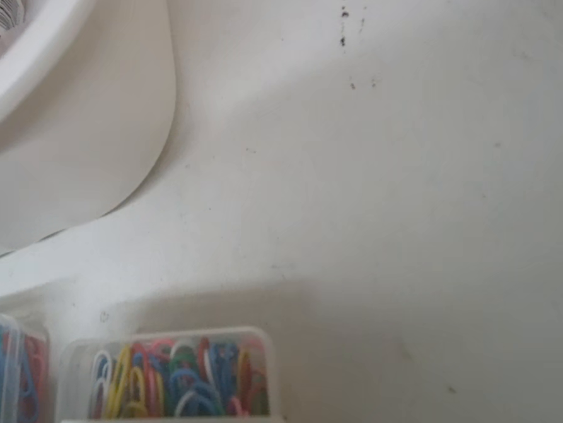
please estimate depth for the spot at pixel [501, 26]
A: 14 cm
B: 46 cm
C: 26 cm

A

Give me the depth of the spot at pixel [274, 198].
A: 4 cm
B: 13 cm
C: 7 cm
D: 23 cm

B

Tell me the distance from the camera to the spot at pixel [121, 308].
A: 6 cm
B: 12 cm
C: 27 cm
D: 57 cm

B

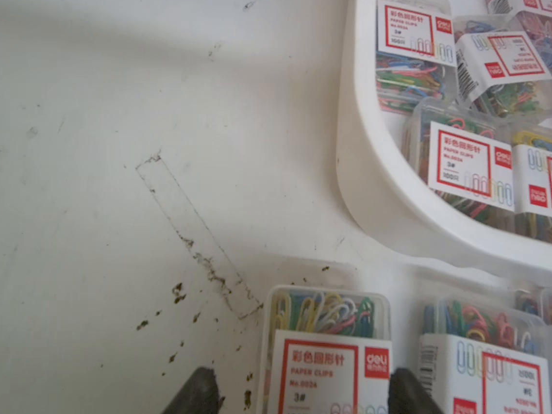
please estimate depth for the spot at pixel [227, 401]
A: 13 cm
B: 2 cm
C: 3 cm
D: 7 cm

A

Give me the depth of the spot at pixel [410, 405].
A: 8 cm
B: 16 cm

A

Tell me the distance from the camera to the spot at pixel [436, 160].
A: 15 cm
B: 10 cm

A

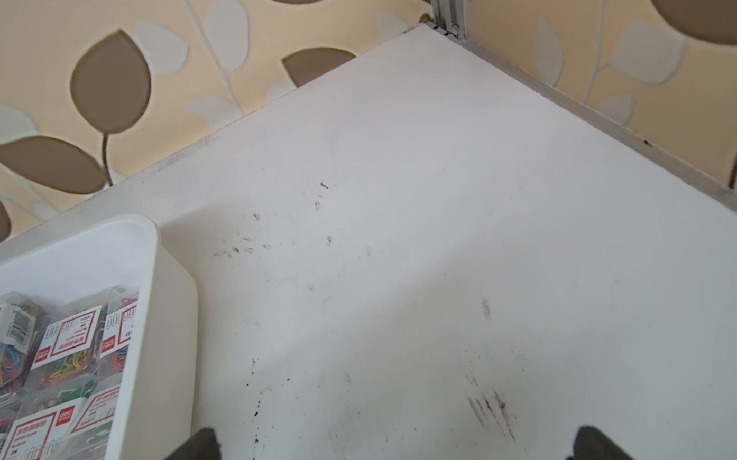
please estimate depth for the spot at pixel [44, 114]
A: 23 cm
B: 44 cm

B

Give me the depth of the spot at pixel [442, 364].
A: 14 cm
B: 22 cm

B

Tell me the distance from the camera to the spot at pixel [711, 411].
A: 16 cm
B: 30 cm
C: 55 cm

A

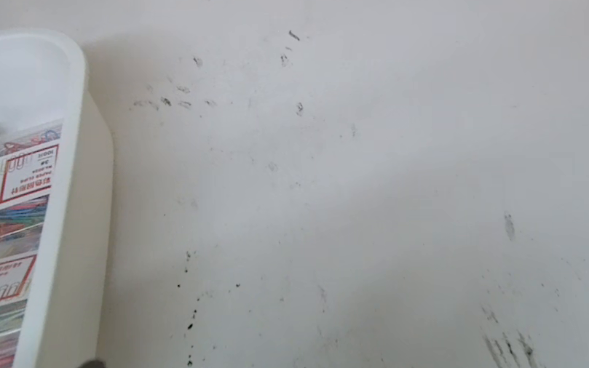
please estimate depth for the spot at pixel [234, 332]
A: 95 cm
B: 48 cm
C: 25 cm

C

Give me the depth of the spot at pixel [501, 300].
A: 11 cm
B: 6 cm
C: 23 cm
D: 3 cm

C

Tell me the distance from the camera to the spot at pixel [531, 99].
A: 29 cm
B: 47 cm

A

